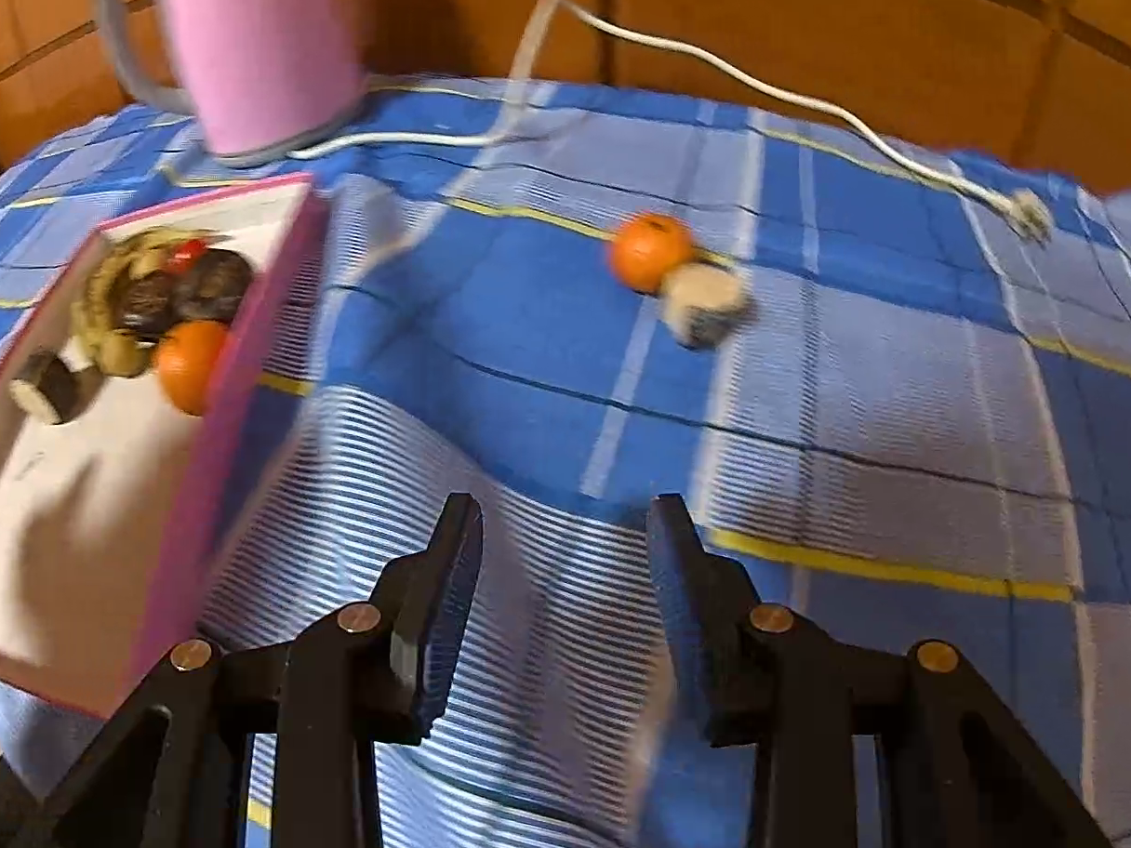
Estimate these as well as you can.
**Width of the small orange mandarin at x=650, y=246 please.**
It's about 0.038m across.

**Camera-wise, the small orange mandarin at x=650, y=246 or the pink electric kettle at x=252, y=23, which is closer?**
It looks like the small orange mandarin is nearer.

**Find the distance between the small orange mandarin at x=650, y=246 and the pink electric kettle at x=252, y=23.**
Straight line: 0.318m.

